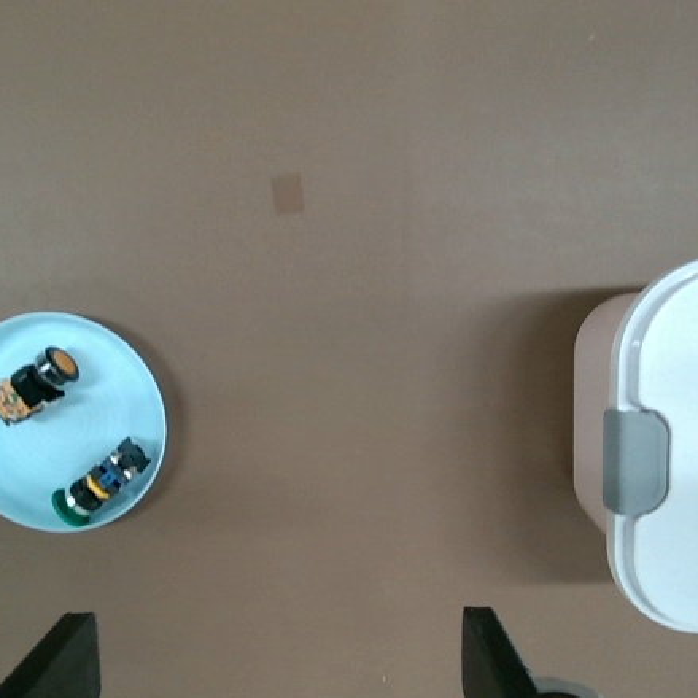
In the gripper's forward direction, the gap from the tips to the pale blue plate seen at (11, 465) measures 36.1 centimeters.
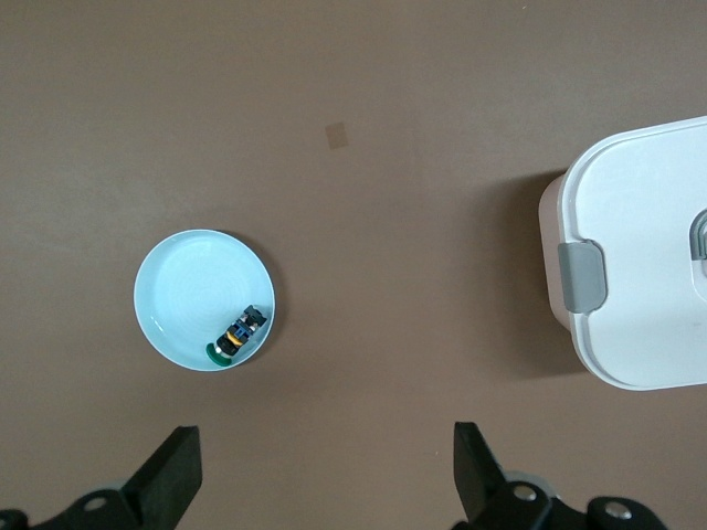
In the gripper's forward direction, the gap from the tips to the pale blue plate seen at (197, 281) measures 39.6 centimeters.
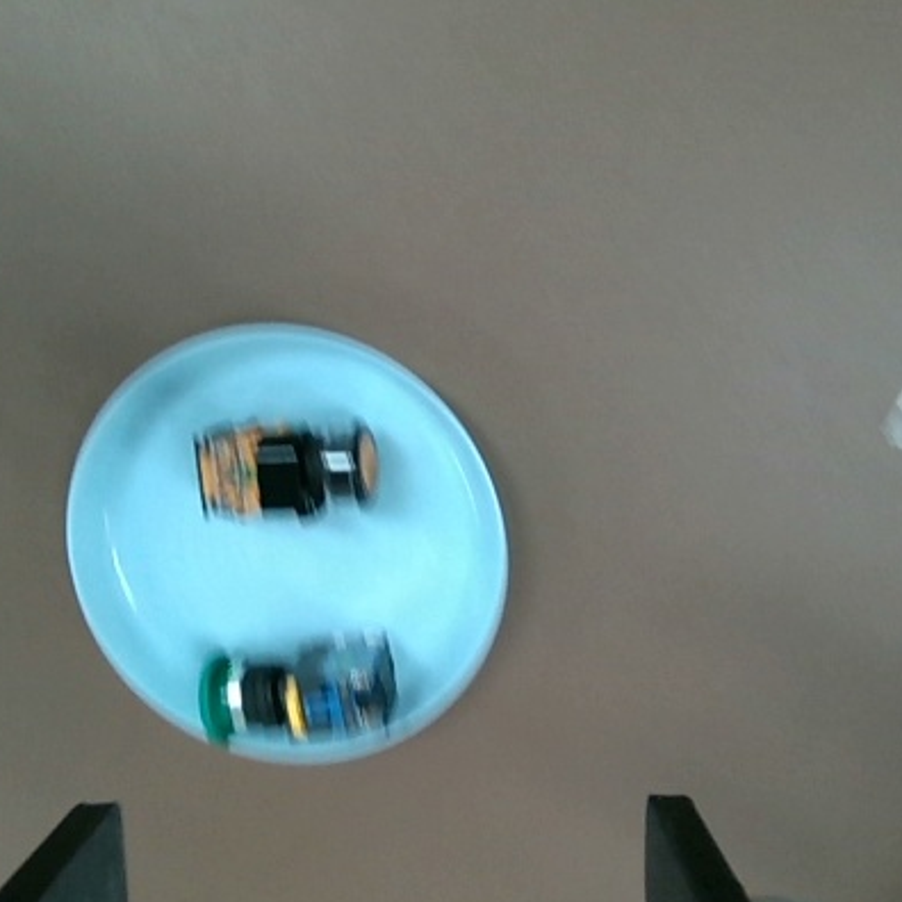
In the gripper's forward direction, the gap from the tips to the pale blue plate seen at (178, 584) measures 22.4 centimeters.
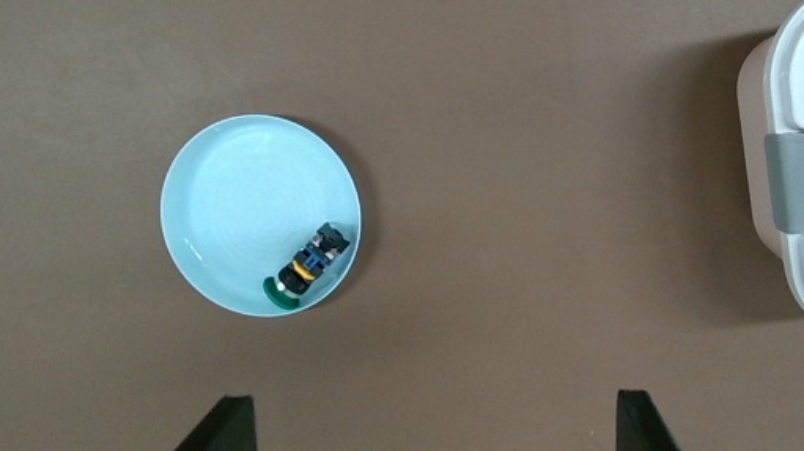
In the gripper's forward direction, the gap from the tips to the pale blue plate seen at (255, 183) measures 39.6 centimeters.
